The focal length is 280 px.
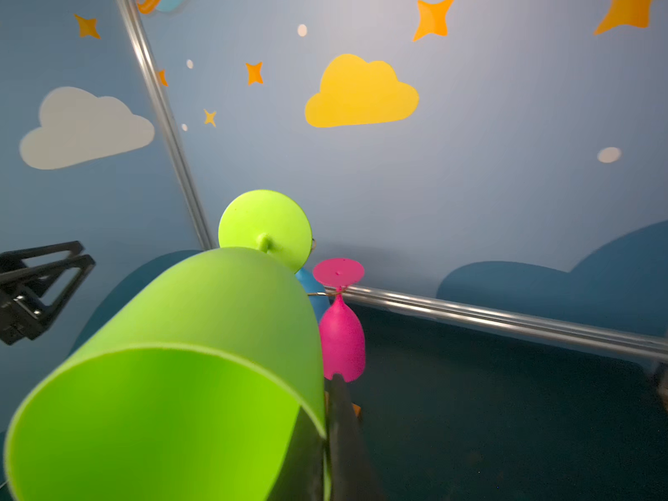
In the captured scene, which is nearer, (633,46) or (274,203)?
(274,203)

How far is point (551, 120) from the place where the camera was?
491 millimetres

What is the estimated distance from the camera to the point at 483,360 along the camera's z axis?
2.160ft

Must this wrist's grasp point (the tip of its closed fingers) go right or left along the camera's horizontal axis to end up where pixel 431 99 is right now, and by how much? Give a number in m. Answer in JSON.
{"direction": "right", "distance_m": 0.194}

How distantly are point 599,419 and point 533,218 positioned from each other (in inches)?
13.57

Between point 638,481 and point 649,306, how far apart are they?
290 mm

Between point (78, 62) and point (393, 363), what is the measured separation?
101.9cm

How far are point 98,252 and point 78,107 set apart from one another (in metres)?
0.345

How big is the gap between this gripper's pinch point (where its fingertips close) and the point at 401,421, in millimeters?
560

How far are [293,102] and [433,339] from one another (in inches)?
25.14

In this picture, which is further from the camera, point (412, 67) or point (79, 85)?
point (79, 85)

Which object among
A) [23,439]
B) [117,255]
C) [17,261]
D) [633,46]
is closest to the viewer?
[23,439]

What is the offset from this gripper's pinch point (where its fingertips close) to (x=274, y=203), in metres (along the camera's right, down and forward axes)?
(-0.034, -0.074, 0.089)

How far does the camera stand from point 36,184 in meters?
0.591

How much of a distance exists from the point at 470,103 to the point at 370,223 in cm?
31.8

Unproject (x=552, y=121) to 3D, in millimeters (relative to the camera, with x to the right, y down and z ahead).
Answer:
(375, -210, 491)

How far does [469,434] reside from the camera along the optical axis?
1.772 feet

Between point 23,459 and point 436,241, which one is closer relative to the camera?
point 23,459

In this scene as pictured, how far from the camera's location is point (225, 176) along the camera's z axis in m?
0.842

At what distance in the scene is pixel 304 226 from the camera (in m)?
0.192

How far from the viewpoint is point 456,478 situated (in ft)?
1.611

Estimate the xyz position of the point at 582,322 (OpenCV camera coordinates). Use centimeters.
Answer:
(52.7, 14.2, 63.9)

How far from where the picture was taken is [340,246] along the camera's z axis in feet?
2.597

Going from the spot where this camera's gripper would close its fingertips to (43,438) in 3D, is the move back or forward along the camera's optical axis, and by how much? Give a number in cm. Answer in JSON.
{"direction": "back", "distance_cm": 2.4}

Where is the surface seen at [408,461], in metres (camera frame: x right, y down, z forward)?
(0.127, 0.338, 0.517)

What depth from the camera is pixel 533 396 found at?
583 millimetres

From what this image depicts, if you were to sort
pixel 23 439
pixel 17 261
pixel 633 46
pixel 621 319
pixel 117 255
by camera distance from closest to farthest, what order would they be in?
pixel 23 439 < pixel 17 261 < pixel 633 46 < pixel 621 319 < pixel 117 255
